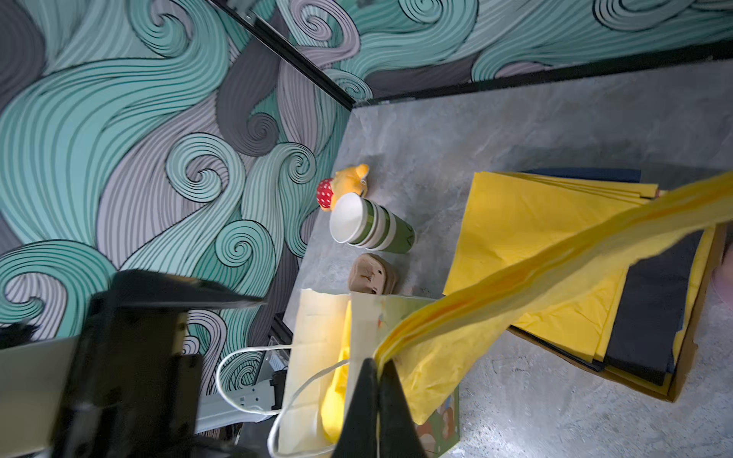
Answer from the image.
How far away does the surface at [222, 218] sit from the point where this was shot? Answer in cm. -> 73
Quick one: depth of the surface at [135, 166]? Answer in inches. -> 23
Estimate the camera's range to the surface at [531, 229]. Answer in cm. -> 38
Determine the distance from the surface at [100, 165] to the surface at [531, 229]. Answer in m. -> 0.84
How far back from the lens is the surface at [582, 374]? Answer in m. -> 0.35
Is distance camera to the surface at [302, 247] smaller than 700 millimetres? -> no
